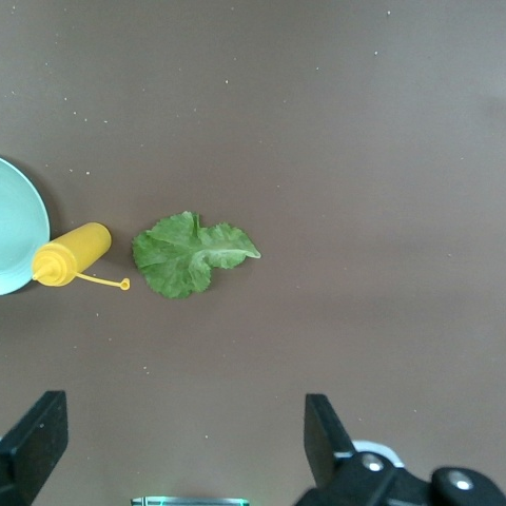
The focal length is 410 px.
(1) A robot computes the horizontal offset from the lettuce to the yellow squeeze bottle near column 60, row 260 in image pixels, with x increasing rightward. Is that offset positive or negative?
Solution: negative
(2) If the yellow squeeze bottle near column 60, row 260 is the target, is a leftward correction in the camera view the wrong move?
Solution: no
(3) Which way should the gripper drift, right or left, to steer clear of the lettuce?
Solution: right
